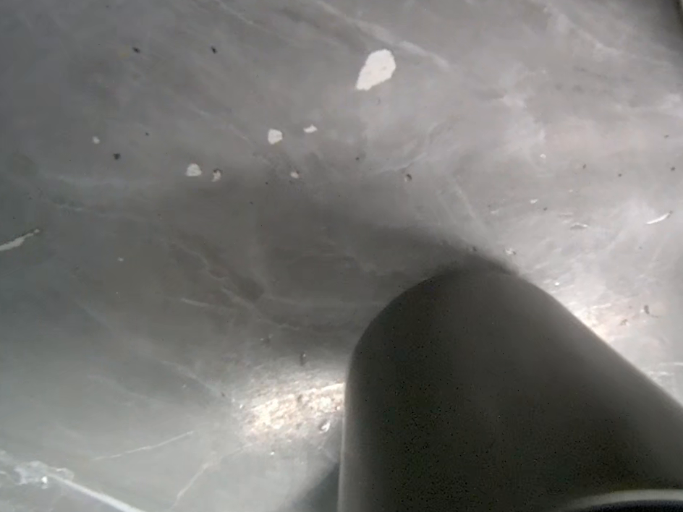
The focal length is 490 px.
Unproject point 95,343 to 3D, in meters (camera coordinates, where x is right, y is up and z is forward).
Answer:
(-0.081, -0.028, 0.162)

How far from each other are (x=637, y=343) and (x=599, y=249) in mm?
34

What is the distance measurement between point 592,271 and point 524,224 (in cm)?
2.8

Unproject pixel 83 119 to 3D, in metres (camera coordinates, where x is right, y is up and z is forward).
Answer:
(-0.078, 0.038, 0.153)

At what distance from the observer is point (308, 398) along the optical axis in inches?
6.42

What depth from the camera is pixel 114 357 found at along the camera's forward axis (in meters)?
0.162

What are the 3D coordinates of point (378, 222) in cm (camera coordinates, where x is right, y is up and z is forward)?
(1.2, 0.9, 15.6)

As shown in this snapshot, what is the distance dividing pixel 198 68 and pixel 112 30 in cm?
2.6

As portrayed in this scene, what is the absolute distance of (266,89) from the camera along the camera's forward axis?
151 mm

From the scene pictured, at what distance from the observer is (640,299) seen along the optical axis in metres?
0.158

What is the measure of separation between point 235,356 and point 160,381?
0.088ft

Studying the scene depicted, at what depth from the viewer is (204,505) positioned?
6.63 inches

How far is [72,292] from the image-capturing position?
0.524ft

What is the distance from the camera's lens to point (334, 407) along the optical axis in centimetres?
16.3

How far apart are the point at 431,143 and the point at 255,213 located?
59 millimetres

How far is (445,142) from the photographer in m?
0.152

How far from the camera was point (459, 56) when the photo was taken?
14.9 cm
